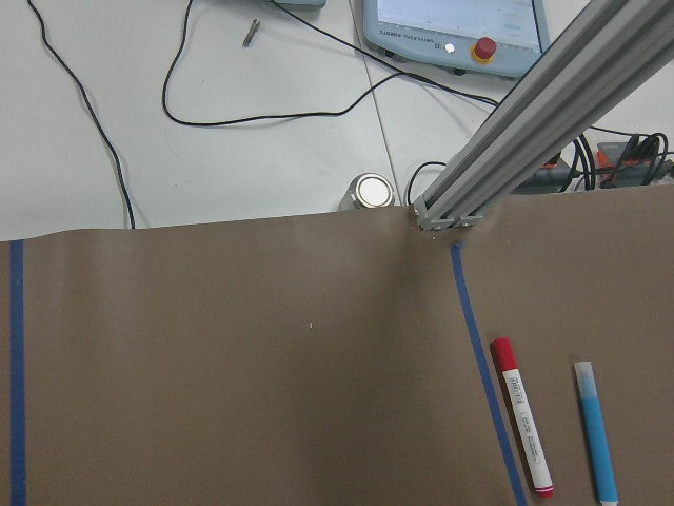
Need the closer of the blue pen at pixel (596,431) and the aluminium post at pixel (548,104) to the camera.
The aluminium post

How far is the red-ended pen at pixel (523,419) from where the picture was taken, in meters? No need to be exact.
Approximately 0.46 meters

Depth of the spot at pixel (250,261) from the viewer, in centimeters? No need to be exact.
Approximately 46 centimeters

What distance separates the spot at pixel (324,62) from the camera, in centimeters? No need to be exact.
Approximately 69 centimeters

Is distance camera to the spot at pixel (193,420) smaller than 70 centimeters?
Yes

